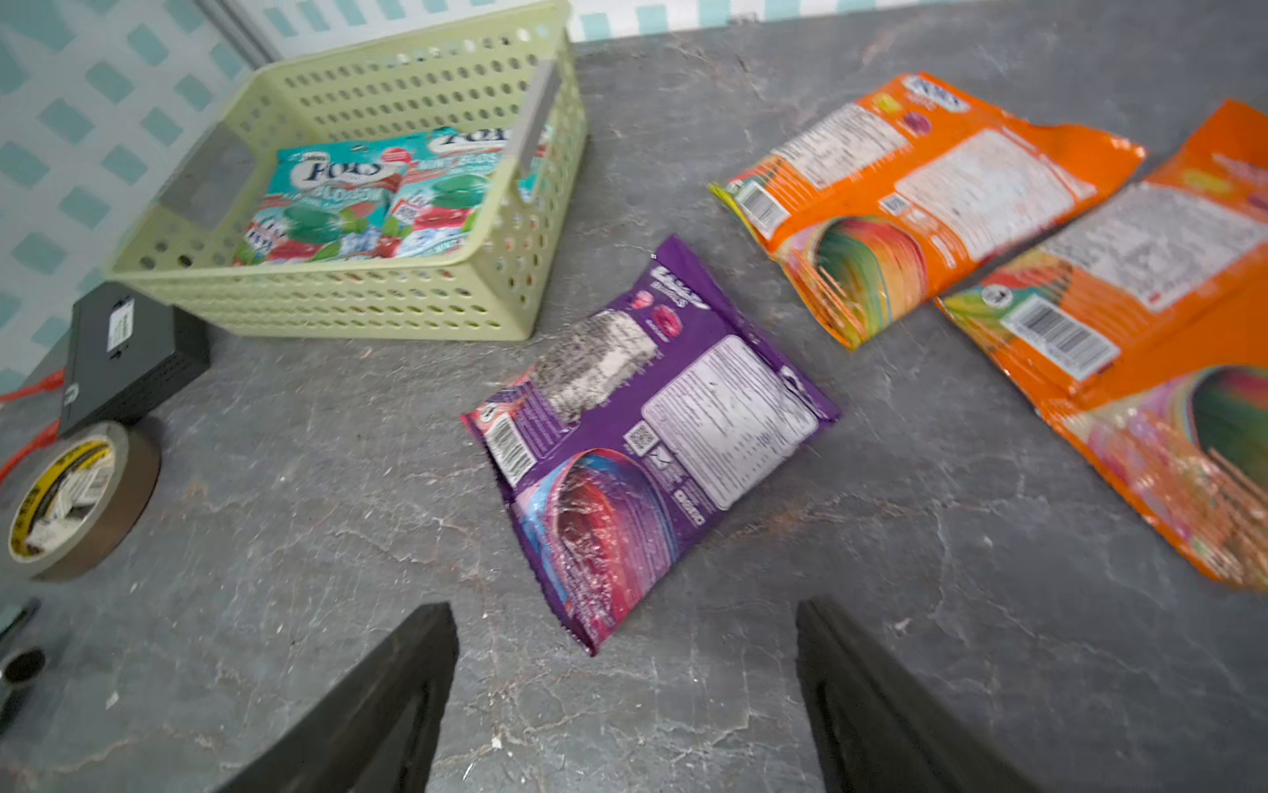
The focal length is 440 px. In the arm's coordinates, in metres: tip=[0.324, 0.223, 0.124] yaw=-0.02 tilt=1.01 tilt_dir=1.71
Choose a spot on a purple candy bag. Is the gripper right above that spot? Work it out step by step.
Purple candy bag: at (658, 411)
Going straight down, the gripper lands at: (690, 651)
Offset right in the image ≈ -0.006 m
Offset up in the image ≈ 0.094 m
Image right, in the arm's axes = (cos(yaw), sin(yaw)) = (cos(-0.02), sin(-0.02)) = (1.000, -0.020)
Image up, in the arm's axes = (-sin(yaw), cos(yaw)) = (0.020, 1.000)
Move = offset right * image right + offset up * image up = -0.006 * (1.000, -0.020) + 0.094 * (0.020, 1.000) = (-0.004, 0.094) m
Goal = tip + move = (0.324, 0.223) + (-0.004, 0.094) = (0.320, 0.317) m
Length of the move = sqrt((-0.004)^2 + 0.094^2) = 0.094 m
Lined up (within 0.02 m)? 0.094 >= 0.02, so no
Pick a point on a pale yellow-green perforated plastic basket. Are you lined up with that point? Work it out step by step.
Pale yellow-green perforated plastic basket: at (477, 73)
Going straight down, the gripper lands at: (690, 651)
Offset right in the image ≈ -0.132 m
Offset up in the image ≈ 0.365 m
Image right, in the arm's axes = (cos(yaw), sin(yaw)) = (cos(-0.02), sin(-0.02)) = (1.000, -0.020)
Image up, in the arm's axes = (-sin(yaw), cos(yaw)) = (0.020, 1.000)
Move = offset right * image right + offset up * image up = -0.132 * (1.000, -0.020) + 0.365 * (0.020, 1.000) = (-0.125, 0.368) m
Goal = tip + move = (0.324, 0.223) + (-0.125, 0.368) = (0.199, 0.591) m
Length of the move = sqrt((-0.125)^2 + 0.368^2) = 0.389 m
Lined up (within 0.02 m)? 0.389 >= 0.02, so no
